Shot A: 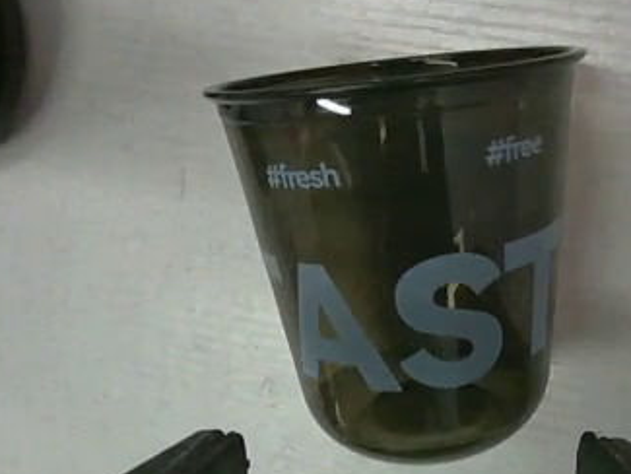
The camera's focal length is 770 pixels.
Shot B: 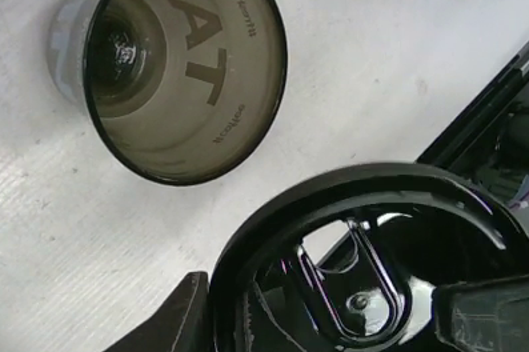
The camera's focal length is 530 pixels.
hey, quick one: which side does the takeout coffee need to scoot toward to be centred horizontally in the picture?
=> right
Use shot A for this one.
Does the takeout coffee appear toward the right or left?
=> right
